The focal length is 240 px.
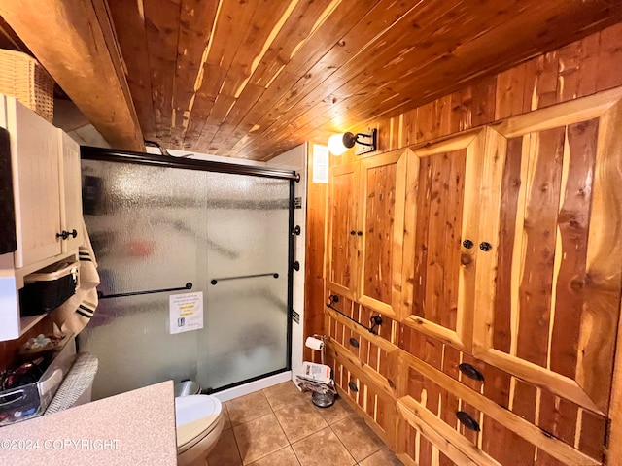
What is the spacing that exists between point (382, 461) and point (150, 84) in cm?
249

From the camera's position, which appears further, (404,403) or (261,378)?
(261,378)

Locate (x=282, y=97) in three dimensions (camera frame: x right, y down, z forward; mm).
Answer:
(-151, -715, 1292)

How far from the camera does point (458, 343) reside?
3.80ft

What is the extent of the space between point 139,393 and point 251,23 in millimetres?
1460

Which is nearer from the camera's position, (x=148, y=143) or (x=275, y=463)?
(x=275, y=463)

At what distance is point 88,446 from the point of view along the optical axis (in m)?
0.78

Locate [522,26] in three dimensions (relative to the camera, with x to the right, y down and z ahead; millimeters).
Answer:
(667, -652, 773)

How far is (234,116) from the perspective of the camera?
1.56m

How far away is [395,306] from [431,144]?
932mm

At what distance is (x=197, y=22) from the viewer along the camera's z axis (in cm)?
80

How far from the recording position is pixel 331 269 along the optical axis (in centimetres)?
206

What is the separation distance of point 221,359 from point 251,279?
70 centimetres

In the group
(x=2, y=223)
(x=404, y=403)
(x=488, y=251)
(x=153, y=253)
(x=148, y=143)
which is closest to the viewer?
(x=2, y=223)

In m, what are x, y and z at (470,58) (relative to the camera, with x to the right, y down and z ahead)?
(0.61, -0.66, 0.93)

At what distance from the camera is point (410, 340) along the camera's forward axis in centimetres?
140

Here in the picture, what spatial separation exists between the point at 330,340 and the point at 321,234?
90 centimetres

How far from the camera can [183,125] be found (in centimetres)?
173

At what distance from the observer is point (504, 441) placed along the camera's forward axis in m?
1.01

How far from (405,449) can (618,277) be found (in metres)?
1.37

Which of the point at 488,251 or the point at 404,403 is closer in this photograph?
the point at 488,251

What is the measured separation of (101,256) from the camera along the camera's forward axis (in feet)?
5.22

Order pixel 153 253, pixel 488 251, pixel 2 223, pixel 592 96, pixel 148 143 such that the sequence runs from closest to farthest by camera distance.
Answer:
1. pixel 2 223
2. pixel 592 96
3. pixel 488 251
4. pixel 153 253
5. pixel 148 143
